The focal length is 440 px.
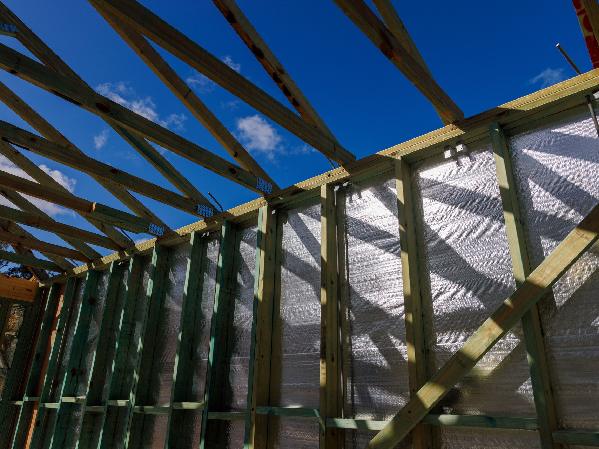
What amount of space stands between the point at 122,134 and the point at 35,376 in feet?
14.0

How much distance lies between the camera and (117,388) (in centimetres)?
474

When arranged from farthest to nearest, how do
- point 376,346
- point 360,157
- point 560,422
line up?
point 360,157
point 376,346
point 560,422

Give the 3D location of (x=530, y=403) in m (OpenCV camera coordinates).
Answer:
(1.23, 0.95, 2.35)

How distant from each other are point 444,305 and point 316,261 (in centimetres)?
117

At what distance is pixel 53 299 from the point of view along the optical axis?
21.5 feet

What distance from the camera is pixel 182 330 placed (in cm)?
427

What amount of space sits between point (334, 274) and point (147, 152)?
7.12 ft

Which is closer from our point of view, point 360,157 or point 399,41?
point 399,41

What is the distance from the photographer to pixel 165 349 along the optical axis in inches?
181

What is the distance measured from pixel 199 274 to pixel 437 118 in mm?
2814

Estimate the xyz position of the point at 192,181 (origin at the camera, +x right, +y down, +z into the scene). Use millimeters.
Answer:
(-1158, -461, 4668)

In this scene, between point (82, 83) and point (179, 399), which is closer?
point (82, 83)

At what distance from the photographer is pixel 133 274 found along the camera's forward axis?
17.3 ft

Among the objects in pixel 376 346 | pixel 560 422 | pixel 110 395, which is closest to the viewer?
pixel 560 422

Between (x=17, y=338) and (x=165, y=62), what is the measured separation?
5501 millimetres

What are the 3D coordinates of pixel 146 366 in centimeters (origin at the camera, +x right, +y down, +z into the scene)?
(-161, 149, 456)

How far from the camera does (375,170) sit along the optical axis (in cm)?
349

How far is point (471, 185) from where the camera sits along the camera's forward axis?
9.84ft

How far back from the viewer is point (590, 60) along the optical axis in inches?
105

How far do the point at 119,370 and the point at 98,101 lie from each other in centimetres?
309

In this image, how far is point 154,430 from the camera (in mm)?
4283

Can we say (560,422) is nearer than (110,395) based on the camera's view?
Yes
